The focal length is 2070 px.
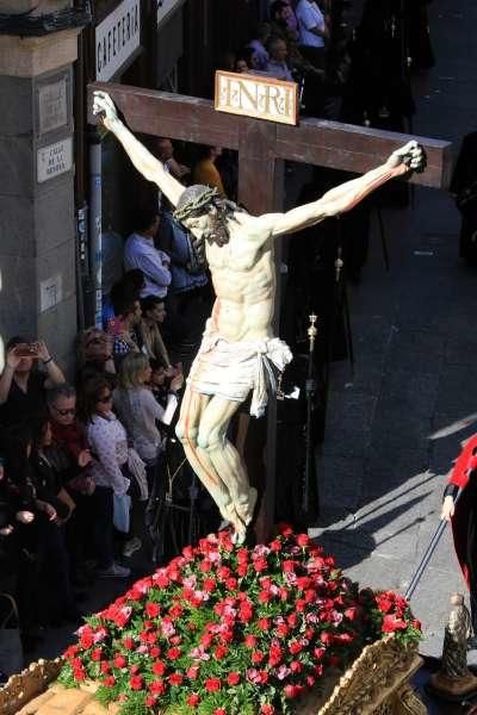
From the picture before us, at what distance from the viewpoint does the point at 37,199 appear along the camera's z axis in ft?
47.1

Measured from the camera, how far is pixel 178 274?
1788 cm

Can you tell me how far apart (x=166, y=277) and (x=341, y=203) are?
685cm

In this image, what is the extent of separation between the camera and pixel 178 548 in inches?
548

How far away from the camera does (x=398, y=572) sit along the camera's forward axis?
48.1 ft

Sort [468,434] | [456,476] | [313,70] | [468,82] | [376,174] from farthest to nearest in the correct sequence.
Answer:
[468,82] → [313,70] → [468,434] → [456,476] → [376,174]

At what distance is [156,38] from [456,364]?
4065 millimetres

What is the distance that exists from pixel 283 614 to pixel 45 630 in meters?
3.47

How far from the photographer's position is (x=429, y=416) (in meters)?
17.2

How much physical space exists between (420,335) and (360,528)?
389 centimetres

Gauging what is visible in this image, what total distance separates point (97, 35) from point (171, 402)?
3373mm

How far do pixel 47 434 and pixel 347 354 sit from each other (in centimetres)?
530

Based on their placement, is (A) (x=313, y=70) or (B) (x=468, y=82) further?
(B) (x=468, y=82)

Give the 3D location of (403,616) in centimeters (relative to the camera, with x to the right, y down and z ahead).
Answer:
(89, 140, 1116)

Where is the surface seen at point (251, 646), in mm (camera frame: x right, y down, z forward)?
(63, 1456, 10430)

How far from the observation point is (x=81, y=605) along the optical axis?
553 inches

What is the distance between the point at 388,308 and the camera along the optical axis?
64.1ft

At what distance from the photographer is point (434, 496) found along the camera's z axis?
15.8m

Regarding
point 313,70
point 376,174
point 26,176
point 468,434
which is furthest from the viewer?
point 313,70

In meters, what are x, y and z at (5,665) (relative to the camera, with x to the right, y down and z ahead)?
(-1.43, 1.90, 12.73)

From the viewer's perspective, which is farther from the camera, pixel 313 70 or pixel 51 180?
pixel 313 70

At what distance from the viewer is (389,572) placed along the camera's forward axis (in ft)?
48.1
